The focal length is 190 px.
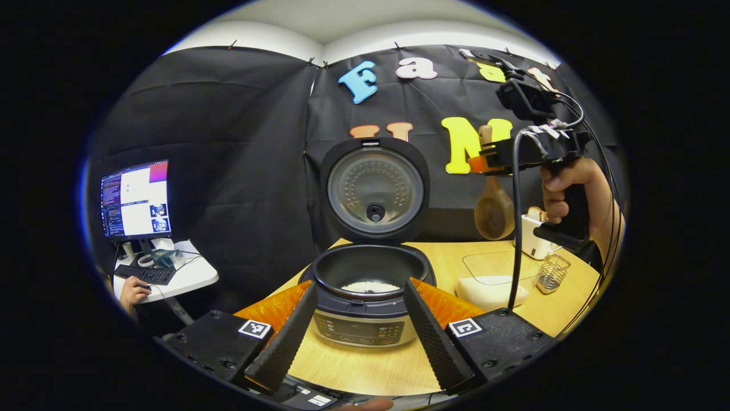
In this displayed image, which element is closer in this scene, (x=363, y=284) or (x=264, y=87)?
(x=363, y=284)

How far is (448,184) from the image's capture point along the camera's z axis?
0.711 metres

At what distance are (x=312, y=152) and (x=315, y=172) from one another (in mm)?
127

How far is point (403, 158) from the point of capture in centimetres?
30.5

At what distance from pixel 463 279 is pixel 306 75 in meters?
1.422

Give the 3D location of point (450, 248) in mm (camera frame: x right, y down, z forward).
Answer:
(367, 196, 689)

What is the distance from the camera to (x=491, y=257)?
0.535m

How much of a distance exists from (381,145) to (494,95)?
79.5 centimetres

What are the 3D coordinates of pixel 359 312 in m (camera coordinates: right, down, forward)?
(-0.005, 0.136, 0.174)

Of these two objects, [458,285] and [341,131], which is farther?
[341,131]

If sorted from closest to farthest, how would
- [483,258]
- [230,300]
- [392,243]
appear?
[392,243] < [483,258] < [230,300]

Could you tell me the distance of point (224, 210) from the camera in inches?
26.45

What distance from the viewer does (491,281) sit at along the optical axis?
31.6cm

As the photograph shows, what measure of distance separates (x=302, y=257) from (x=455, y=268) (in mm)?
804

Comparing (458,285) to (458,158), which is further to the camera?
(458,158)

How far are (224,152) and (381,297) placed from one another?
90.9cm

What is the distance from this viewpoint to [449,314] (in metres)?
0.080

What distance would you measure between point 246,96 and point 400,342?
3.868 feet

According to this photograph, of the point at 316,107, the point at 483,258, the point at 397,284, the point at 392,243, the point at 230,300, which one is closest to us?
the point at 397,284

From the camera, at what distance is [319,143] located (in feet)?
2.953

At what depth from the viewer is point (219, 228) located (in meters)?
0.658

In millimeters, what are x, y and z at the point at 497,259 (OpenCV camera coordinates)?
(490, 217, 507)

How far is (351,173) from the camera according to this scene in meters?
0.340
